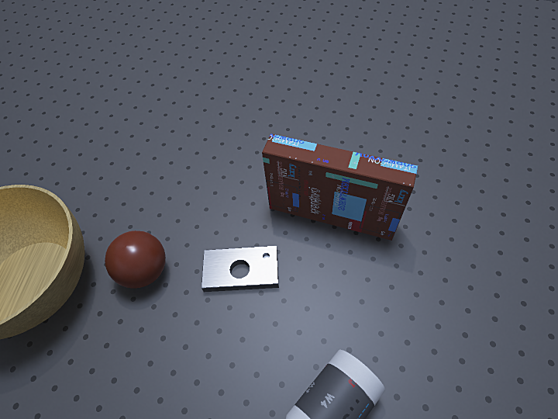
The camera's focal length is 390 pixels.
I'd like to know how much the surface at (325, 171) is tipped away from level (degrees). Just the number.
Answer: 90
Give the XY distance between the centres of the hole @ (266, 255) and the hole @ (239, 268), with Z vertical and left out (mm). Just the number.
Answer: 30
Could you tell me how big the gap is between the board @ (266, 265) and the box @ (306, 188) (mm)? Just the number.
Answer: 47
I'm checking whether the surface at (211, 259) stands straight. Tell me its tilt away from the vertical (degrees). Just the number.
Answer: 90
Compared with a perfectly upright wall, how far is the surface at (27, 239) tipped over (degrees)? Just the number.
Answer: 43
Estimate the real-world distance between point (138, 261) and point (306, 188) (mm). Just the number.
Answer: 174
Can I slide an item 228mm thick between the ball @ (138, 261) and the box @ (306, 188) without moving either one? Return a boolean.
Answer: false
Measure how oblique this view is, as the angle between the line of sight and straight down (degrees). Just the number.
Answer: 32
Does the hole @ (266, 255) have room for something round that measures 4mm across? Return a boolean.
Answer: true
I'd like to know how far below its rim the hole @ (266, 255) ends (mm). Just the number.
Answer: 7
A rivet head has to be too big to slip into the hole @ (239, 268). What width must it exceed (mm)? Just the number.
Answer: 21
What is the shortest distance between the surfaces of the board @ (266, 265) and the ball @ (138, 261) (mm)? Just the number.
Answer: 37
